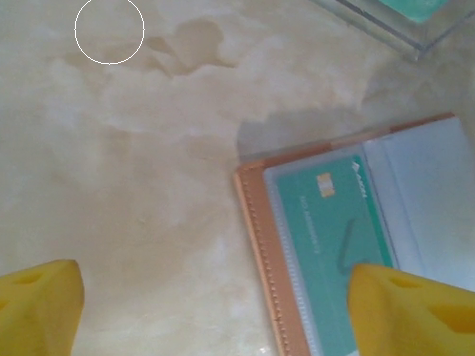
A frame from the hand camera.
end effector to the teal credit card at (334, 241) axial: 7.0 cm
